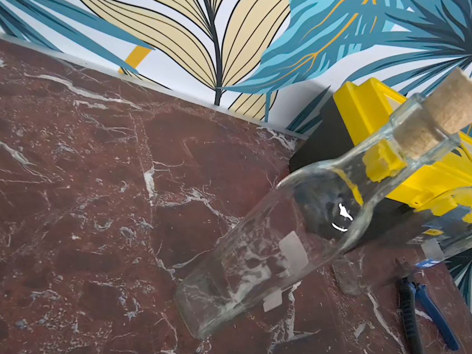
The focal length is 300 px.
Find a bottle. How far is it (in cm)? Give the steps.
Position in the image: (309, 218)
Opposite edges: (307, 165), (357, 239)
Span in the image = √((357 − 307)² + (239 − 165)²) = 89 px
Real span ≈ 4.9 cm
Distance from the camera = focal length × real span / span in the image = 300 × 4.9 / 89 = 16.5 cm
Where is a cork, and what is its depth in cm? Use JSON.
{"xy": [457, 103], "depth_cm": 12.8}
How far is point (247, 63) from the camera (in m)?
0.501
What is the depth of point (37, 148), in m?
0.310
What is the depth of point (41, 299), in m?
0.247
